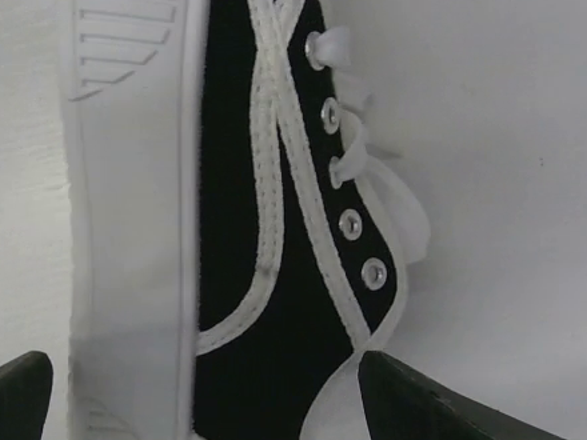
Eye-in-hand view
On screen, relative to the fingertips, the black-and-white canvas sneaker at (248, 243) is higher.
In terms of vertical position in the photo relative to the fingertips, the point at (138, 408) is further down.
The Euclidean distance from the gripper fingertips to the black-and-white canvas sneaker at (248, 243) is 3.8cm.
